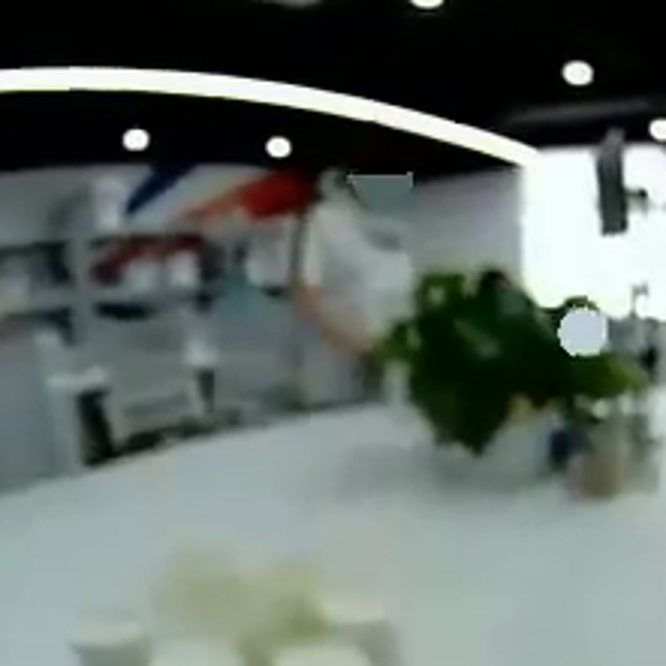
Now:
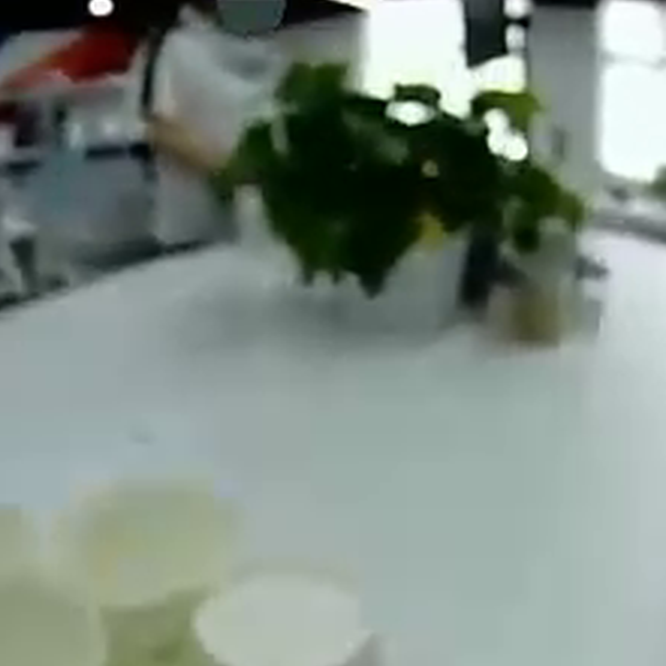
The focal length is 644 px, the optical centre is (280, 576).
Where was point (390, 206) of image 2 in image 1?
[490, 387]
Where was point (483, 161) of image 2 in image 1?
[558, 357]
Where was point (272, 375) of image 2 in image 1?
[397, 510]
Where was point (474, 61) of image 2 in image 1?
[605, 229]
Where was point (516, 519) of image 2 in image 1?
[530, 605]
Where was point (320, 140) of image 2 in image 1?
[440, 336]
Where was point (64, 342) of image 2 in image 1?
[249, 470]
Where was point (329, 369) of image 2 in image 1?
[438, 509]
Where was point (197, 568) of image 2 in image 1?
[324, 583]
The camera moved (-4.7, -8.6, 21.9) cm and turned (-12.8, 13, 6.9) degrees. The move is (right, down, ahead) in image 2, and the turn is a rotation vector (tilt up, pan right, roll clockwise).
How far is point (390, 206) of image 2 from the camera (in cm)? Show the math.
Same point in image 1: (490, 387)
Lens distortion: too large to triangulate
Depth ≈ 52.7 cm
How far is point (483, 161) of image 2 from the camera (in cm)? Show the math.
Same point in image 1: (558, 357)
Lens distortion: too large to triangulate
Depth ≈ 50.7 cm
